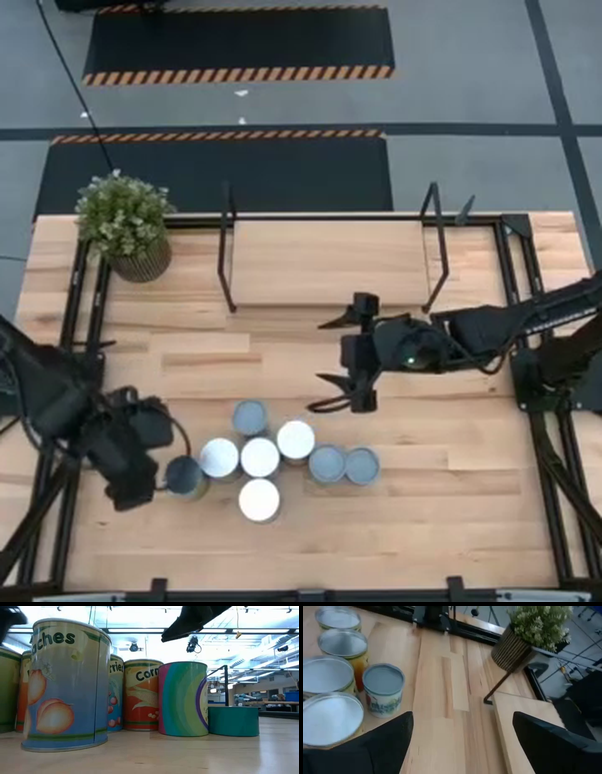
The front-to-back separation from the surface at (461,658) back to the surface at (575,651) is 2531 mm.
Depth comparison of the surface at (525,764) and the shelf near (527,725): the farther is the surface at (525,764).
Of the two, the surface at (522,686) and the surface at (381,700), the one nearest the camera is the surface at (381,700).
